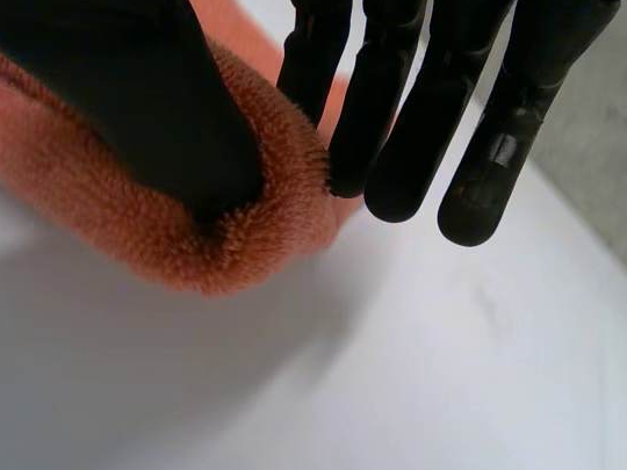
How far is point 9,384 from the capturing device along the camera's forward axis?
11.3 cm

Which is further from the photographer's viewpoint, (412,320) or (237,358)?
(412,320)

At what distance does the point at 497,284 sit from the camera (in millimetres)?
303

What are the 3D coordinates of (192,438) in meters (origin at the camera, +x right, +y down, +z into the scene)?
(-0.035, 0.058, 0.131)

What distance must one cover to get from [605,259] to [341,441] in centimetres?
52.1

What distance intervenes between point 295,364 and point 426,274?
0.380ft

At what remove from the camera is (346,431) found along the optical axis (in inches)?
6.47

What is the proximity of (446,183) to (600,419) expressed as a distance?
187 millimetres

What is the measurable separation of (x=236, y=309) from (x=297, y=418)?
1.70 inches

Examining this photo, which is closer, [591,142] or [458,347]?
[458,347]

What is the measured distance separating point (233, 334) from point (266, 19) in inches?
9.57

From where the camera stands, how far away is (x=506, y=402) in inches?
9.16

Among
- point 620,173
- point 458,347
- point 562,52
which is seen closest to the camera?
point 562,52

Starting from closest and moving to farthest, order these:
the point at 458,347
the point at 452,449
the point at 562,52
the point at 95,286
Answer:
the point at 562,52
the point at 95,286
the point at 452,449
the point at 458,347

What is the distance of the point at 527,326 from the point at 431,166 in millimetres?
215

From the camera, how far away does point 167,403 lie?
133 millimetres

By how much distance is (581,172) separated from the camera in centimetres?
57.0

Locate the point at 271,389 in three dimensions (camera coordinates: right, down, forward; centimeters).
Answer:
(-1.4, 5.2, 15.6)

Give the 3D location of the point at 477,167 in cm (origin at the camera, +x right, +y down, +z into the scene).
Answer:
(4.2, -1.7, 11.5)

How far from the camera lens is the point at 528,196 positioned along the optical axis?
48.5 cm

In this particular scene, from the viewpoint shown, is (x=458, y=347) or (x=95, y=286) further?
(x=458, y=347)

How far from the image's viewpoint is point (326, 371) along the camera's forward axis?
17.4cm

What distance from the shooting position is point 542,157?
587mm
